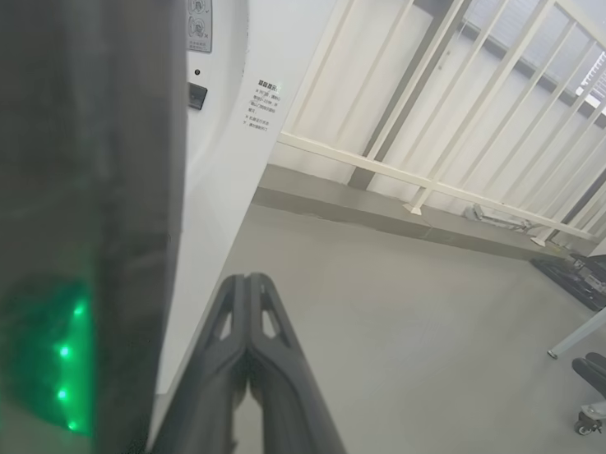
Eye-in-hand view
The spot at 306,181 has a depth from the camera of 1.61 m.
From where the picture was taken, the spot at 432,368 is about 1.01 m away.
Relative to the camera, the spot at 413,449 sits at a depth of 0.77 m.
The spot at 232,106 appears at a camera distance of 0.39 m.
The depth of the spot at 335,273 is 1.21 m.
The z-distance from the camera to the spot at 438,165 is 1.68 m.
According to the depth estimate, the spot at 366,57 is 1.39 m from the camera.
